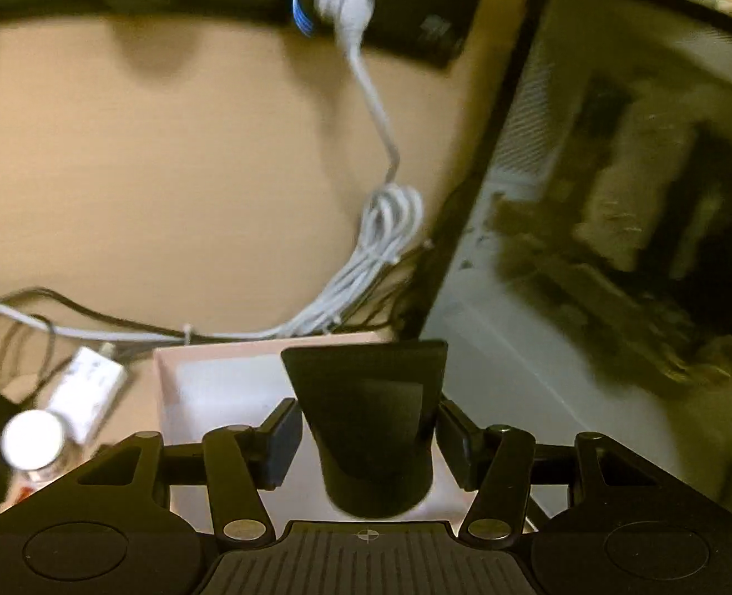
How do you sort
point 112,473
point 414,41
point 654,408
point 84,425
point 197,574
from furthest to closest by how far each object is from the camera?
point 414,41
point 84,425
point 654,408
point 112,473
point 197,574

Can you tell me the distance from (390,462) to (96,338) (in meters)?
0.283

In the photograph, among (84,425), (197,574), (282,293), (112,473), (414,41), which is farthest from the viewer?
(282,293)

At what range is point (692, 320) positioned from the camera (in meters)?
0.204

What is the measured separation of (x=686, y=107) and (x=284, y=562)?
0.947 feet

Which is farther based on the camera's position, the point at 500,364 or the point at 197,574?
the point at 500,364

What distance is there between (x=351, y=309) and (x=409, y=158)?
160 mm

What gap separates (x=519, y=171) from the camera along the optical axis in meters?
0.303

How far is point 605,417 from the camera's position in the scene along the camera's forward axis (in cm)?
25.4

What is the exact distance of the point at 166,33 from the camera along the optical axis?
21.4 centimetres

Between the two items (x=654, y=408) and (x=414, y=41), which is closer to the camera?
(x=654, y=408)

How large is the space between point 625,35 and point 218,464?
0.310 meters

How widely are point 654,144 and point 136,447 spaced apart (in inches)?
11.60

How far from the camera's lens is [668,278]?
8.46 inches

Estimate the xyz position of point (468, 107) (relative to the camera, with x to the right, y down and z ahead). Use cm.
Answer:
(10.3, -19.3, 38.5)

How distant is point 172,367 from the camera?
299mm

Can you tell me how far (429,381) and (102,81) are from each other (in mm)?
272

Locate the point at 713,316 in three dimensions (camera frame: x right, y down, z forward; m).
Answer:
(0.215, 0.010, 0.191)

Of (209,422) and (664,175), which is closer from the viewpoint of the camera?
(664,175)

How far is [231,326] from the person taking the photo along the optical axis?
15.33 inches

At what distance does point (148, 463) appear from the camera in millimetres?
74

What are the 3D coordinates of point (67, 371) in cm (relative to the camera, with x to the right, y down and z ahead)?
(-24.7, 5.9, 27.7)

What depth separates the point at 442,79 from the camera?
0.351 meters
